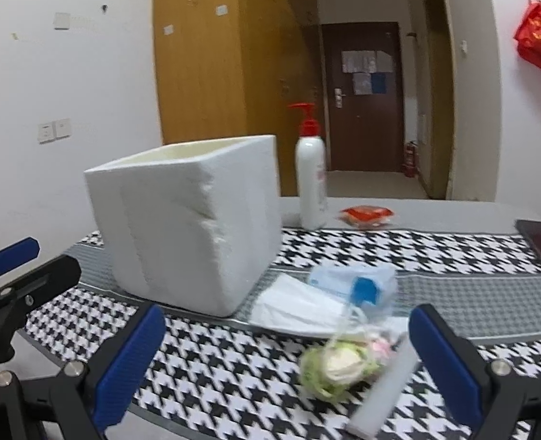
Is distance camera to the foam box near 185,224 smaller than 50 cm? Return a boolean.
True
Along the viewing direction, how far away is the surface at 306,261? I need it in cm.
Around 38.6 cm
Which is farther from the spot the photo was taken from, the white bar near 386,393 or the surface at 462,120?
The surface at 462,120
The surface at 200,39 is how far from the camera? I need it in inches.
Around 54.8 in
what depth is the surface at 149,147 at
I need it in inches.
Around 63.6 in
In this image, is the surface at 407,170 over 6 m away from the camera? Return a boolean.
False
